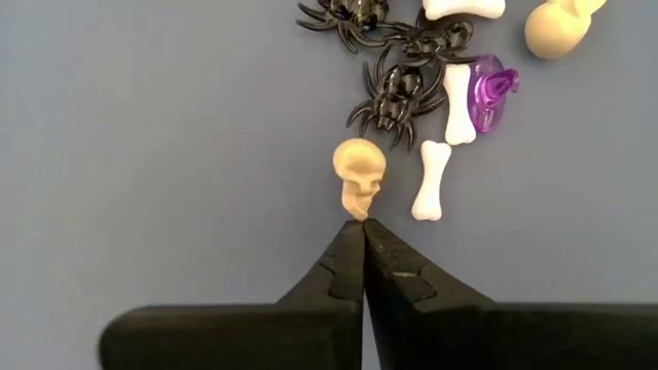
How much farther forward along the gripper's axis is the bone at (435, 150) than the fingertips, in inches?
0.2 inches.
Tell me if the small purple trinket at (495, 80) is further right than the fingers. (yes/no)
Yes.
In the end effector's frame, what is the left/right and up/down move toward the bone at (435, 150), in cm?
2.3 centimeters right; 3.0 centimeters up.
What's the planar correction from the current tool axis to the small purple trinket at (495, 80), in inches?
1.6 inches right; 2.0 inches up.
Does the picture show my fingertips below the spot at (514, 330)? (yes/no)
No.
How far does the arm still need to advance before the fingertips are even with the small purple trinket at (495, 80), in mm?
9 millimeters.
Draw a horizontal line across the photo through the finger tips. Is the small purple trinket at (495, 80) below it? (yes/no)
No.
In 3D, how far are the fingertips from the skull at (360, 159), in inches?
1.2 inches.
